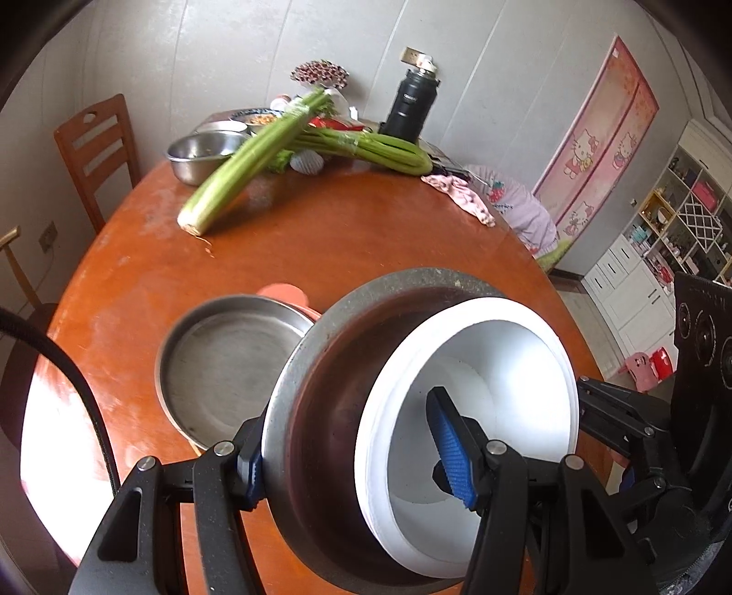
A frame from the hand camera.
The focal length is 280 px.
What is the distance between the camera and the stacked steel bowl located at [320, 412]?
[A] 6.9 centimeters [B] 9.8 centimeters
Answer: [B]
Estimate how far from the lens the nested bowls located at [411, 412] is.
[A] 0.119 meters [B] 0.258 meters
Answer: [A]
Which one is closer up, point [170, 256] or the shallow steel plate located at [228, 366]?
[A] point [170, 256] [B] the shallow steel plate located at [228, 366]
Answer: [B]
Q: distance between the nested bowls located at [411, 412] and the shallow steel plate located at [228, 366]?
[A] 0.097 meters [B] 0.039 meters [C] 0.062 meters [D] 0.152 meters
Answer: [D]
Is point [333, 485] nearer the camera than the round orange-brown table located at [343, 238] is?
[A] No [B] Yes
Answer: [B]
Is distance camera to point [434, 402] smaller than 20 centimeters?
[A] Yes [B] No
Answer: [A]
